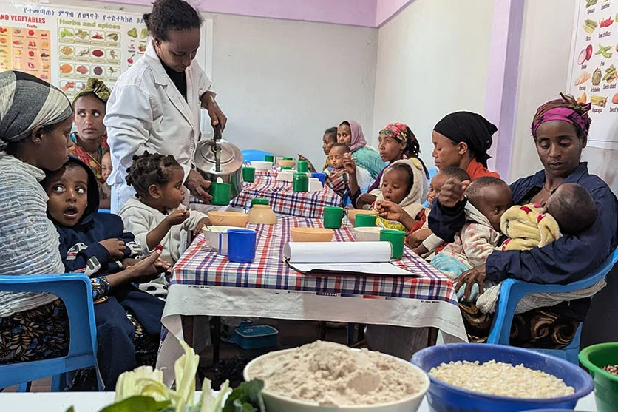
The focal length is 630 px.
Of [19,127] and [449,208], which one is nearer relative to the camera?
[19,127]

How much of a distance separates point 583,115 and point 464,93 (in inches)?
93.0

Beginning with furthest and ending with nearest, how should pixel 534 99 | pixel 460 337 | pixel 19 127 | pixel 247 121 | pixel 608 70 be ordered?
1. pixel 247 121
2. pixel 534 99
3. pixel 608 70
4. pixel 19 127
5. pixel 460 337

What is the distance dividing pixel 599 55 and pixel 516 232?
1.11 metres

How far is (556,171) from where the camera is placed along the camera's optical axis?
273 cm

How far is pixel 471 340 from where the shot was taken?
2417 mm

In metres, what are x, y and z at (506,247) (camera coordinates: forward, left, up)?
(2.54, -0.81, -0.17)

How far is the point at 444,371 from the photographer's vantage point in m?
0.95

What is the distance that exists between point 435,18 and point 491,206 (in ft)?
11.8

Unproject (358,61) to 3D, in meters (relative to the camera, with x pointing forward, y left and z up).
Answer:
(8.74, -0.68, 1.96)

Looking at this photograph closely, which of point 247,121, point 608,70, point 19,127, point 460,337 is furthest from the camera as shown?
point 247,121

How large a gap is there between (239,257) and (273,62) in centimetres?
689

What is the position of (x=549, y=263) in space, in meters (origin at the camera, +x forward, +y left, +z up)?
(2.30, -0.90, -0.22)

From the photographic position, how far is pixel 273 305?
189 cm

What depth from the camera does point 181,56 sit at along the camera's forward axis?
355 cm

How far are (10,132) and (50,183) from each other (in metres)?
0.41

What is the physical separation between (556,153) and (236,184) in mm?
2035

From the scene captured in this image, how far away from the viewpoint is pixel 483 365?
100cm

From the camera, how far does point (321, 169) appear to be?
8.84 metres

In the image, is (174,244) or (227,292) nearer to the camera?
(227,292)

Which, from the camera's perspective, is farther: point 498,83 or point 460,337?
point 498,83

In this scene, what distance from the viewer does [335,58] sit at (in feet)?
28.5

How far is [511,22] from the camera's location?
388 centimetres
